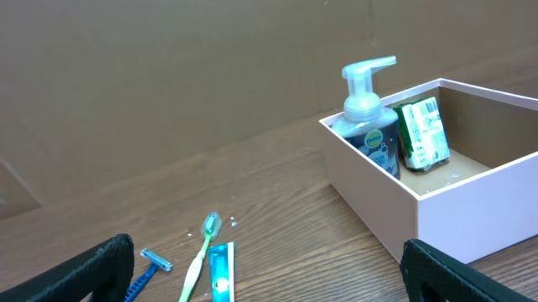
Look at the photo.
Should a rope on the square white cardboard box near (472, 217) be pulled leftwards to centre it in the frame? yes
Would the test x > width / 2 evaluate to true for the square white cardboard box near (472, 217)? yes
